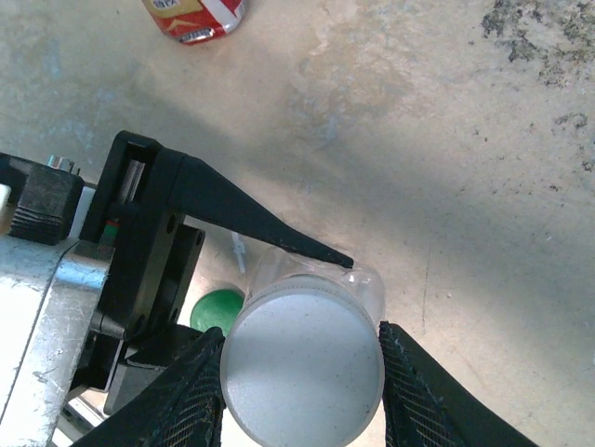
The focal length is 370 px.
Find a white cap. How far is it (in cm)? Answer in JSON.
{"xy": [302, 367], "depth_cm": 8.6}
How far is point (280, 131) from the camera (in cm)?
26.2
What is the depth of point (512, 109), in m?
0.25
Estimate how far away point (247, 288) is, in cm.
25.1
